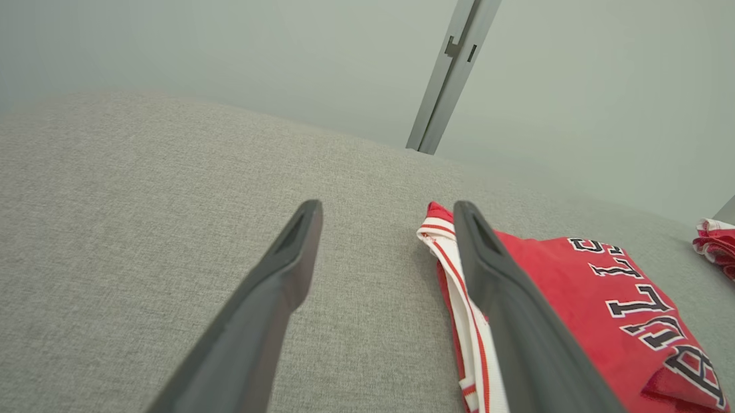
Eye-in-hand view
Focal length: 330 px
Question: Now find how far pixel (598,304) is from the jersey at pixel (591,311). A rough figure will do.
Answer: 1 centimeter

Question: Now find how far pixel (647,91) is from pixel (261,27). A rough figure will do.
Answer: 87 centimeters

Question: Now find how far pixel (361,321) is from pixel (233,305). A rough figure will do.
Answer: 16 centimeters

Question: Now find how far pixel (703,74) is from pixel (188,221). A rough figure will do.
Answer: 107 centimeters

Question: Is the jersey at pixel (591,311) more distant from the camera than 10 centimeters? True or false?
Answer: true

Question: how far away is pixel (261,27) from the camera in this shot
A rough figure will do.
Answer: 61 centimeters

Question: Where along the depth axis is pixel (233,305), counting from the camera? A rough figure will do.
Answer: 7 centimeters

